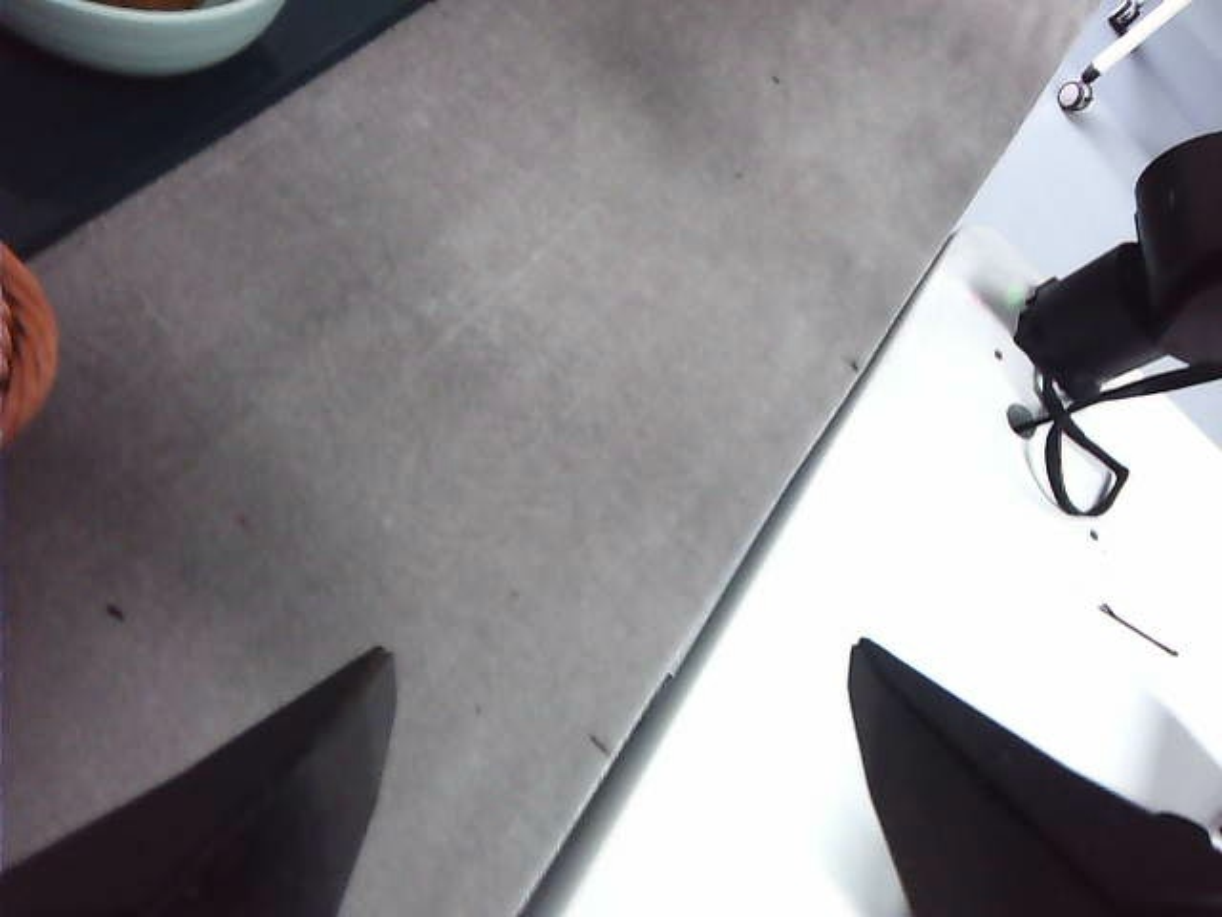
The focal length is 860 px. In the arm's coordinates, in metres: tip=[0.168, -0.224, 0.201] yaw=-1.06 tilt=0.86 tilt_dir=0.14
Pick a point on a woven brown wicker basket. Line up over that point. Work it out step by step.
Woven brown wicker basket: pixel (27, 319)
Spot straight below the gripper: (411, 773)
Offset right in the picture ≈ -0.113 m
Offset up in the picture ≈ 0.094 m
Picture right, in the arm's axes = (cos(yaw), sin(yaw)) = (cos(-1.06), sin(-1.06)) = (0.489, -0.872)
Picture up, in the arm's axes = (-sin(yaw), cos(yaw)) = (0.872, 0.489)
Move = offset right × picture right + offset up × picture up = -0.113 × (0.489, -0.872) + 0.094 × (0.872, 0.489) = (0.027, 0.145) m
Goal = tip + move = (0.168, -0.224) + (0.027, 0.145) = (0.195, -0.079) m
Length of the move = √(0.027² + 0.145²) = 0.147 m
Already lined up (within 0.02 m)? 0.147 ≥ 0.02, so no
